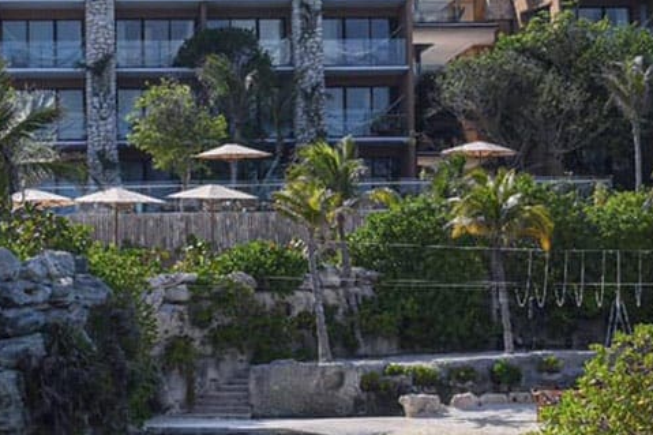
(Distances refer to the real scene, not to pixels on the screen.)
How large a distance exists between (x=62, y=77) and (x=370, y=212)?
15.7 metres

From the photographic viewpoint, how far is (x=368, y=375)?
105 ft

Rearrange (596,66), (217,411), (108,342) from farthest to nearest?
(596,66), (217,411), (108,342)

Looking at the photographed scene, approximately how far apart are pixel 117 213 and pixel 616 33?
1801 centimetres

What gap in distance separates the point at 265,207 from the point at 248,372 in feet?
19.8

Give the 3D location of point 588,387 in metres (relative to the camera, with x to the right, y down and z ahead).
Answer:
(1.56, 1.02, 9.02)

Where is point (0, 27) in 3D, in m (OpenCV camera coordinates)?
(-10.69, -6.22, 48.50)

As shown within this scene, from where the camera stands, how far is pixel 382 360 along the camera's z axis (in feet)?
112

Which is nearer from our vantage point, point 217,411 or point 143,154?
point 217,411

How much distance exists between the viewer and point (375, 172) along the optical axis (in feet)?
161

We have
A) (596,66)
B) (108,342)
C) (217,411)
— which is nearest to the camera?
(108,342)

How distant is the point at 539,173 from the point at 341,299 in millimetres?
13703

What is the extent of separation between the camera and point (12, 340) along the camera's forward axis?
870 inches

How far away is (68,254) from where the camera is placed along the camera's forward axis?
24.2 m

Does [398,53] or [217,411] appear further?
[398,53]

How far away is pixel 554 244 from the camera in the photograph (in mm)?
35608

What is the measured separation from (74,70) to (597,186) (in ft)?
58.7

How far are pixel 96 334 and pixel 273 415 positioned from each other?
8.48m

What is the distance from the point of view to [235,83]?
4439 centimetres

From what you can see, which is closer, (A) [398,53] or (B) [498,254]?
(B) [498,254]

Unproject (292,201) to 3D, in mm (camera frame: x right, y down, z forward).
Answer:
(-731, -351, 31968)

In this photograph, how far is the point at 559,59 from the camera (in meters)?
45.5

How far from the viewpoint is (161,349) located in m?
32.0
